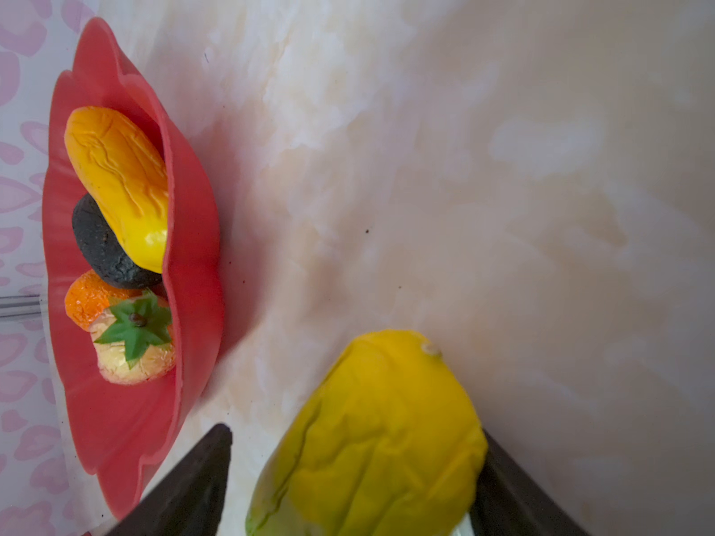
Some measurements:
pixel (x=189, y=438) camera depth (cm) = 21.2
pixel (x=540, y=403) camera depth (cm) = 8.7
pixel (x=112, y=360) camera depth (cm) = 16.6
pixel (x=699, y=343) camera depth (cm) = 7.0
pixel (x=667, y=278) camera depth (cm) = 7.2
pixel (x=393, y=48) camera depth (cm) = 10.8
